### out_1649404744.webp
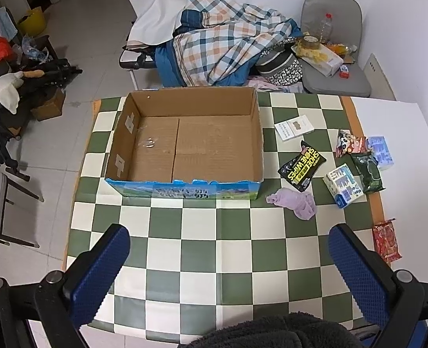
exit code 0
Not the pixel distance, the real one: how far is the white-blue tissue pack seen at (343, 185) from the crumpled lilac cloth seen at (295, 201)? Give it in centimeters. Approx. 12.8 cm.
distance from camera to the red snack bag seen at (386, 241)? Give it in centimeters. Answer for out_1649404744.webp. Approx. 44.9 cm.
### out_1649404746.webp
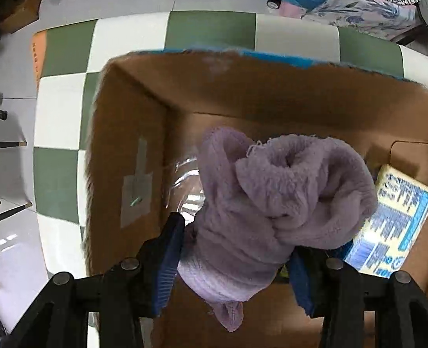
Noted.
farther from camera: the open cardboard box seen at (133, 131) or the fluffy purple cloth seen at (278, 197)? The open cardboard box.
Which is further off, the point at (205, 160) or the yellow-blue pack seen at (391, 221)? The yellow-blue pack seen at (391, 221).
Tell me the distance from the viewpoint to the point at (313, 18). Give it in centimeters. Approx. 68.5 cm.
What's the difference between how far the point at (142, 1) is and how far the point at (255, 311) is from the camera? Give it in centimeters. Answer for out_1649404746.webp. Approx. 63.4 cm.
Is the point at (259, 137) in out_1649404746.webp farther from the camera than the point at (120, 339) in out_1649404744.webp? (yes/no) No.
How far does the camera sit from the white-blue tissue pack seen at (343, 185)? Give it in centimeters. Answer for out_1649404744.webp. Approx. 50.7 cm.
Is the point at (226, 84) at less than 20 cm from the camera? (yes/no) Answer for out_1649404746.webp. Yes.
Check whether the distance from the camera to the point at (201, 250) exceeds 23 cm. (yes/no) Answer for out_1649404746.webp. No.
